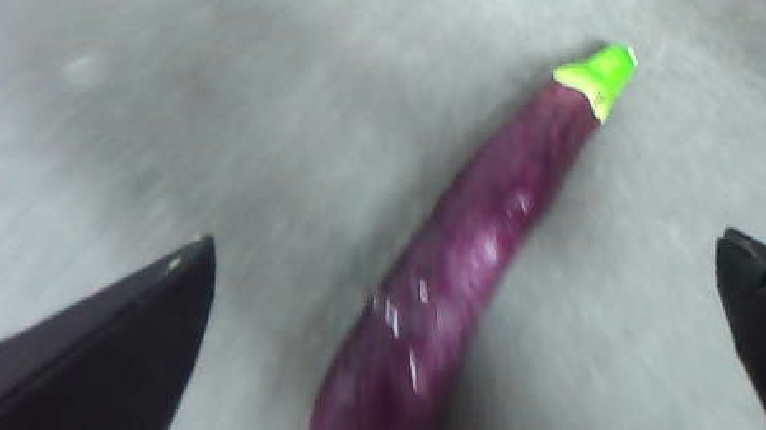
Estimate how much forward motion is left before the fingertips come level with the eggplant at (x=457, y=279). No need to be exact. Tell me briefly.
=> Approximately 9 cm.
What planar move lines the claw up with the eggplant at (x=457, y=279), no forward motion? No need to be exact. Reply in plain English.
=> 0 cm to the left and 7 cm down, then it's aligned.
